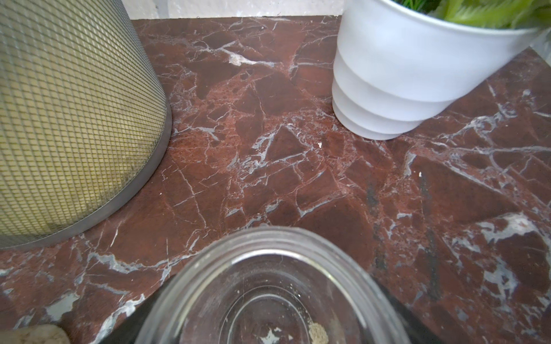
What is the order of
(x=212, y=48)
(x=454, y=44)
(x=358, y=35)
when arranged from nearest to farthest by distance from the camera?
(x=454, y=44) → (x=358, y=35) → (x=212, y=48)

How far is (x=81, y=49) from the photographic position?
0.110 metres

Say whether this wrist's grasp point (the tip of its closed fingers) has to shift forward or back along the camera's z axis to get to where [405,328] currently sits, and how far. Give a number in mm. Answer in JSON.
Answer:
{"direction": "back", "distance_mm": 31}

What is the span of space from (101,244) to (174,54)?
0.783ft

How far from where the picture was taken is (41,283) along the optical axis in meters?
0.152

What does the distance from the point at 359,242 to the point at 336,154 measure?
0.275 ft

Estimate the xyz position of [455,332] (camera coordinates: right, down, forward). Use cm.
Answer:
(13.6, 10.8, 14.1)

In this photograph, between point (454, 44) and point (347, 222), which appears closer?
point (454, 44)

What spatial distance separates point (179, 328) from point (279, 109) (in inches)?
8.07

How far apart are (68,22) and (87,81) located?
0.027 meters

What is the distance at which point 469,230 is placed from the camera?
0.564 feet

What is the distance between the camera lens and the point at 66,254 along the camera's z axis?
16.1cm

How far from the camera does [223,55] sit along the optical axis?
273mm

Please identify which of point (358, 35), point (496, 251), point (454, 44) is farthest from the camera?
point (496, 251)

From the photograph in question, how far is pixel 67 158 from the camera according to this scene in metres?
0.122

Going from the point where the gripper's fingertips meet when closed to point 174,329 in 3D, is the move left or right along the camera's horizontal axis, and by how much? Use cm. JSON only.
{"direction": "left", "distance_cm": 4.2}

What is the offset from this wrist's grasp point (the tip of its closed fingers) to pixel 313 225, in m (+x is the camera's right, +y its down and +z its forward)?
(0.039, -0.007, 0.078)

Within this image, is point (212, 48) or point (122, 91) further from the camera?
point (212, 48)

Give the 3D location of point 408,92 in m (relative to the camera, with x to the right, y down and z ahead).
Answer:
(0.102, -0.055, 0.142)

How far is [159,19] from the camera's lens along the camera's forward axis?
313 millimetres

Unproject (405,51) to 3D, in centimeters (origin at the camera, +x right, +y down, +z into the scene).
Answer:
(8.6, -7.1, 12.2)

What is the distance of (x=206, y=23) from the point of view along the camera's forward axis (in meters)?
0.306

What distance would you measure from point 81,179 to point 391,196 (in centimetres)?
25.4

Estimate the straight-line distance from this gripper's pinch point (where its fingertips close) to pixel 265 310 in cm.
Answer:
6.8

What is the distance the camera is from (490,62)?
0.116 metres

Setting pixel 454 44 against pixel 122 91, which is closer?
pixel 454 44

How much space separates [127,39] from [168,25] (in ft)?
0.659
